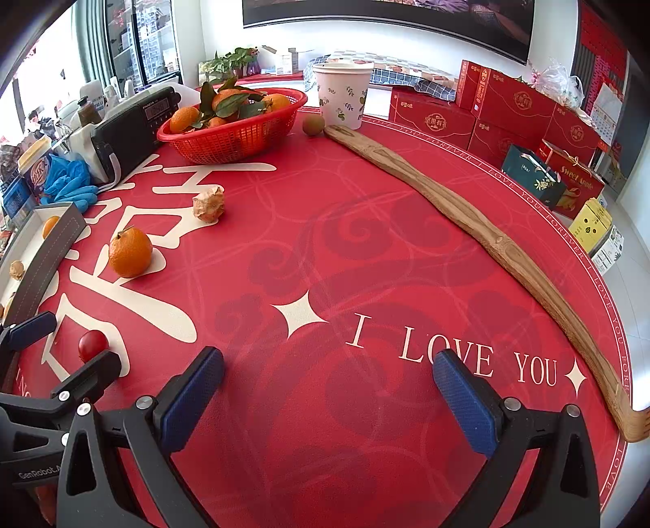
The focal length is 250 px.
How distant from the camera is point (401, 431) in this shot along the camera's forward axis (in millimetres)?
93

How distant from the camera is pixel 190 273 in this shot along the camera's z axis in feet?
0.467

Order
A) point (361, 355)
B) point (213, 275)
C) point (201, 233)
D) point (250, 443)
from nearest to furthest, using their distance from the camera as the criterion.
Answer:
point (250, 443), point (361, 355), point (213, 275), point (201, 233)

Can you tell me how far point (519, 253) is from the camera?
145 millimetres

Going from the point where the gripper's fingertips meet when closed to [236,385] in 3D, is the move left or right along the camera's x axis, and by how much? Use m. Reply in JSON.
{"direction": "left", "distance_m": 0.044}

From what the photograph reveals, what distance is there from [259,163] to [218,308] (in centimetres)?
15.7

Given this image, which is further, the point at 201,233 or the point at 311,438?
the point at 201,233

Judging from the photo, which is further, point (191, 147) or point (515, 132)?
point (515, 132)

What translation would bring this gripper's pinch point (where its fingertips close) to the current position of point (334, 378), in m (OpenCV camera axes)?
(0.002, 0.009, -0.021)

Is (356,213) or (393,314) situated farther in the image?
(356,213)

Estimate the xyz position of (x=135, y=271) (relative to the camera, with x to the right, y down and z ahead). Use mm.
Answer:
(-128, -4, 131)

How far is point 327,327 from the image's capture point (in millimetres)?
124

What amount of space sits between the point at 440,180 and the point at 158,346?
0.850ft

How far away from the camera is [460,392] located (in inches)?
3.13

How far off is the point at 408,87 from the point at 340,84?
1201 mm

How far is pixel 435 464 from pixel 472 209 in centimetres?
17.6

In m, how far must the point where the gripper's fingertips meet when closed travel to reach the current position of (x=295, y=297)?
0.032

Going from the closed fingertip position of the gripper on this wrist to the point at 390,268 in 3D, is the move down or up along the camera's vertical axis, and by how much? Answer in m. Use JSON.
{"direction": "up", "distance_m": 0.042}

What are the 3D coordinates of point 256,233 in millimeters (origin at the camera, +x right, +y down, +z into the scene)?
(-48, -30, 162)

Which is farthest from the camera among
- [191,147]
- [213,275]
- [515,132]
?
[515,132]

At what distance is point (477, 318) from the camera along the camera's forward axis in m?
0.125

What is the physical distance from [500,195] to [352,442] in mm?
253

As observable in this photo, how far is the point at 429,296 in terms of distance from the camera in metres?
0.134

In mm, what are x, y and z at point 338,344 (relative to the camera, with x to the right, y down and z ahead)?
(5, 32, 118)

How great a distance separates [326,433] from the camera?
0.093 m

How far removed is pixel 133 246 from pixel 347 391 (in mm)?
153

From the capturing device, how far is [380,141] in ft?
0.827
